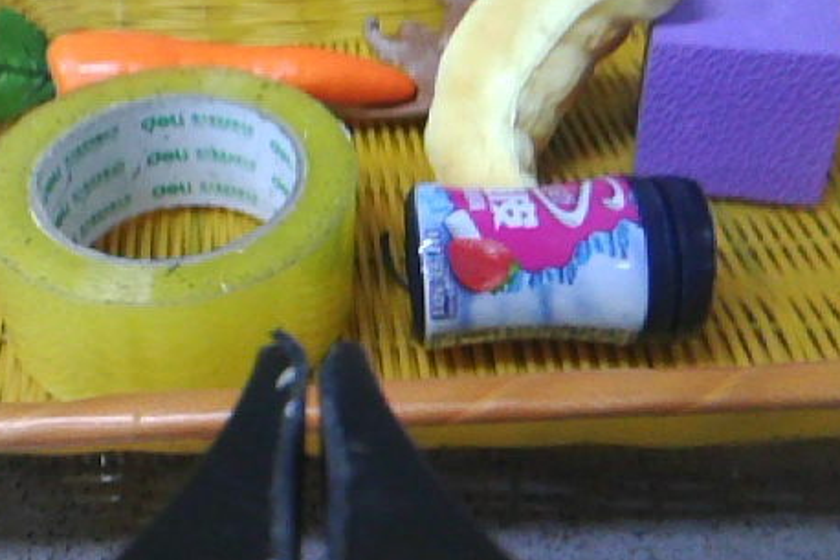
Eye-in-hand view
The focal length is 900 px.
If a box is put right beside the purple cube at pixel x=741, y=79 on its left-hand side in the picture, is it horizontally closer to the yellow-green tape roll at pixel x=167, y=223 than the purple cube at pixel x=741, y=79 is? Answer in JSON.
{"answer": "yes"}
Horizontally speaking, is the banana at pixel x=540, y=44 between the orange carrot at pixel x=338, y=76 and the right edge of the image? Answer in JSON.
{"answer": "yes"}
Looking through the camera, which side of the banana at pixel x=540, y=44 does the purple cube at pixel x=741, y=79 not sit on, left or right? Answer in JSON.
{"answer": "left"}
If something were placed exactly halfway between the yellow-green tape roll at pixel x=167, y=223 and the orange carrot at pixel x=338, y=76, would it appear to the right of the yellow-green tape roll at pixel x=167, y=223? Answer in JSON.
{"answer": "yes"}
